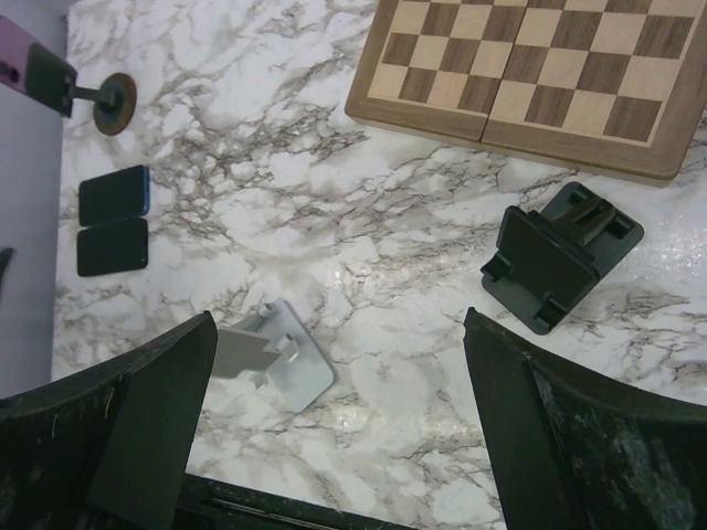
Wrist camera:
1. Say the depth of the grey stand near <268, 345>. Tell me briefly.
Somewhere near 414 millimetres.
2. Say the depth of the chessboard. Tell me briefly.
Somewhere near 334 millimetres.
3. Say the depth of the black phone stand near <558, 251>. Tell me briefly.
Somewhere near 253 millimetres.
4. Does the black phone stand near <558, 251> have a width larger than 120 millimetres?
Nope.
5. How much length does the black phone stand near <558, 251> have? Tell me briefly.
110 millimetres, roughly.
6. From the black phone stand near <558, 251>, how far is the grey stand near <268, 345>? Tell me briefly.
They're about 271 millimetres apart.
